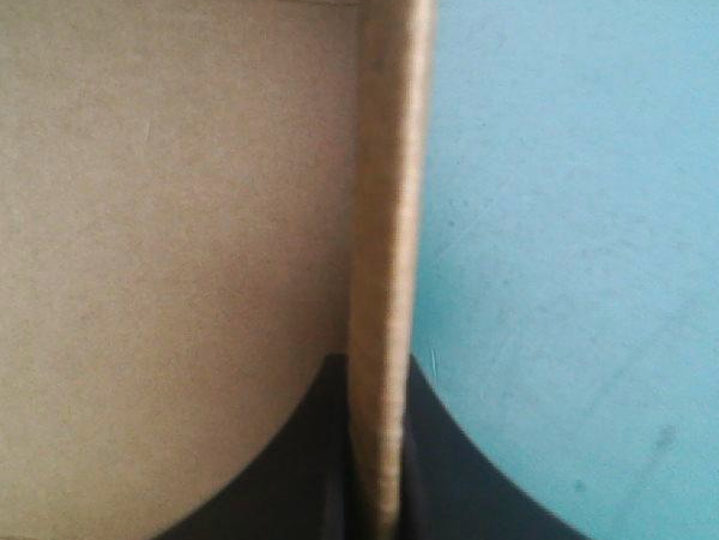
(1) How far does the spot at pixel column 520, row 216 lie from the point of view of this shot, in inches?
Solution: 8.8 in.
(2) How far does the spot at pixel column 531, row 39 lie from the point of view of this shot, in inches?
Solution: 8.4 in.
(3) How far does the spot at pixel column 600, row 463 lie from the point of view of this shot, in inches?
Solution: 9.4 in.
